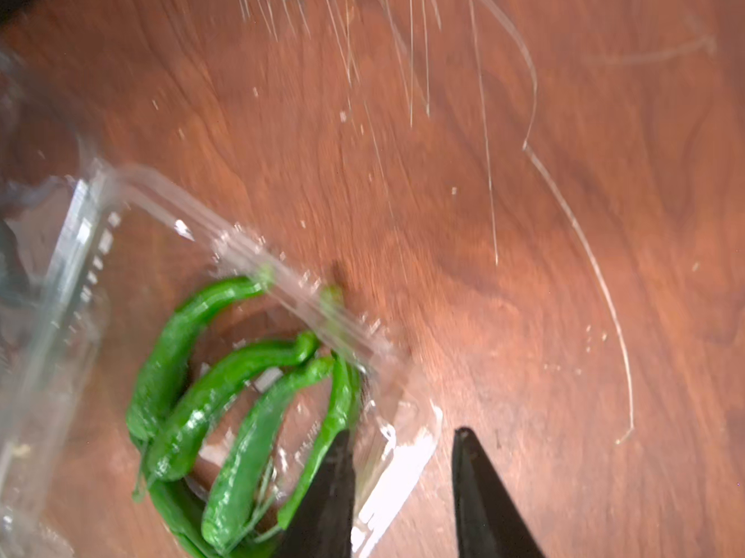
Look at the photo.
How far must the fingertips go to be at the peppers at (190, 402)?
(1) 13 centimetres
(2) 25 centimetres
(1)
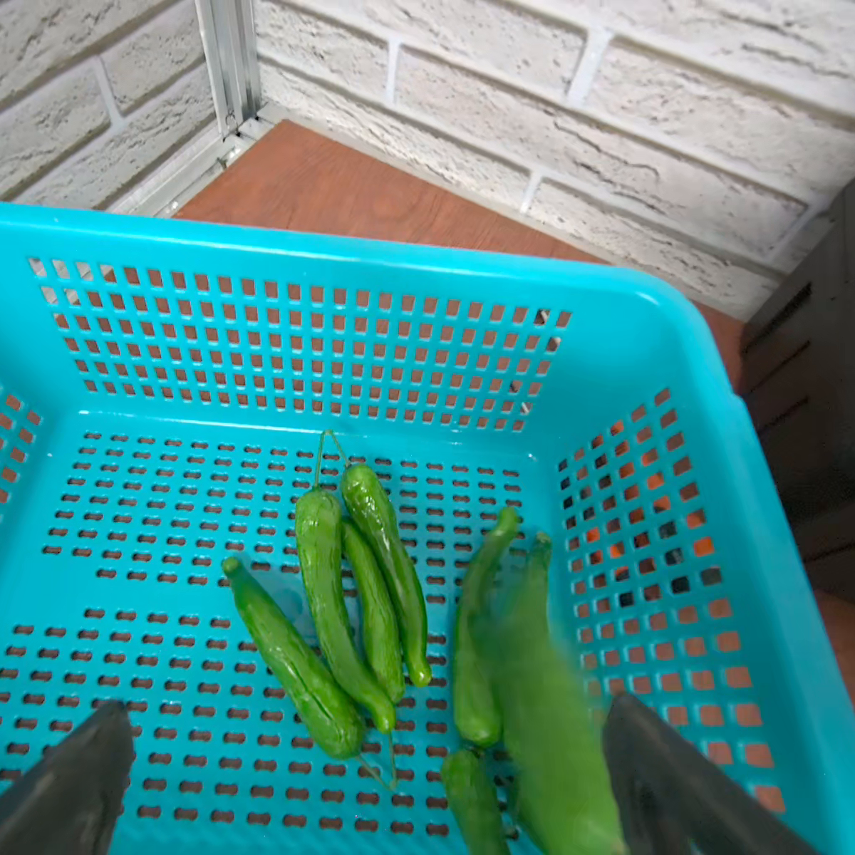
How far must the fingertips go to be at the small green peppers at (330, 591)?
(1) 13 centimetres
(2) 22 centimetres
(1)
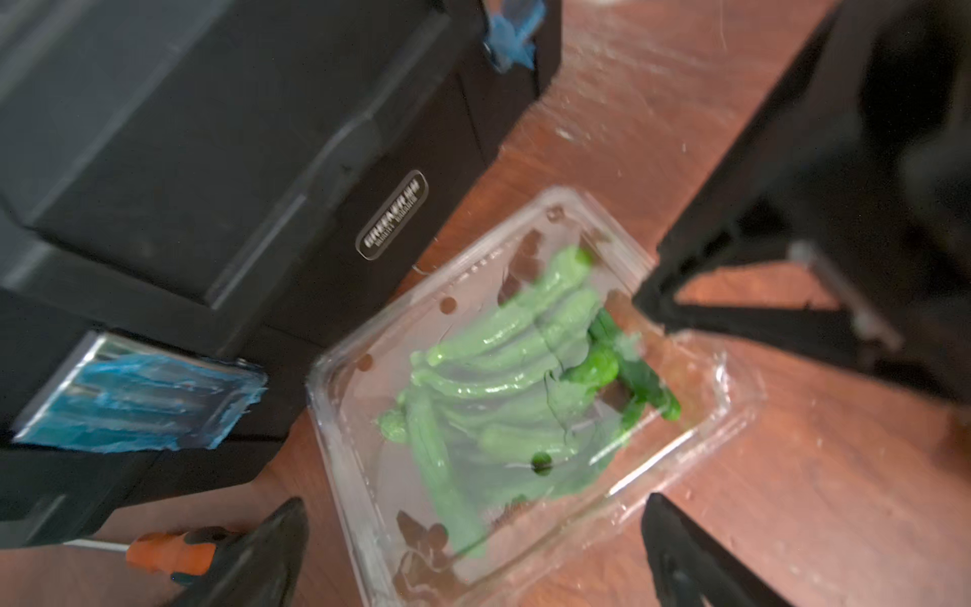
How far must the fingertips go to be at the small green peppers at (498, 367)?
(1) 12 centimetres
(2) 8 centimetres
(1)
